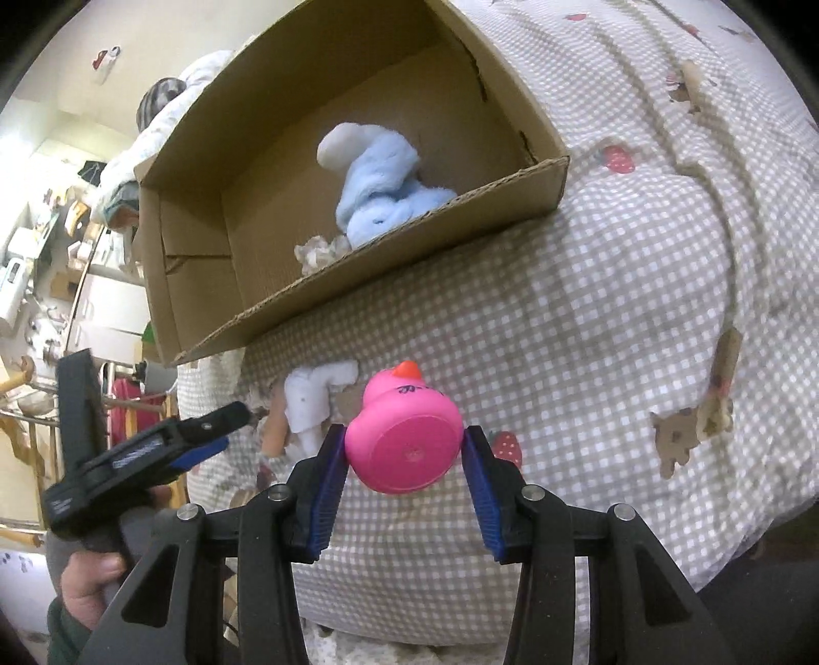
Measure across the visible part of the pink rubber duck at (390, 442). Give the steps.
True size ≈ 4.1 cm
Opposite edges: (357, 475), (442, 393)
Size in pixels = √((442 − 357)² + (475 − 393)²) = 118 px
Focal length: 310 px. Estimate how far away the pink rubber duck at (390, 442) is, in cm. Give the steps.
Distance = focal length × true size ÷ size in pixels = 310 × 4.1 ÷ 118 = 10.8 cm
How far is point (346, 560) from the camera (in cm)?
17.4
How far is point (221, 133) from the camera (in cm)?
19.8
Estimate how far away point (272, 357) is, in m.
0.25
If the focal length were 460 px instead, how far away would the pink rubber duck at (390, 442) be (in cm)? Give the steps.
Distance = focal length × true size ÷ size in pixels = 460 × 4.1 ÷ 118 = 16.0 cm
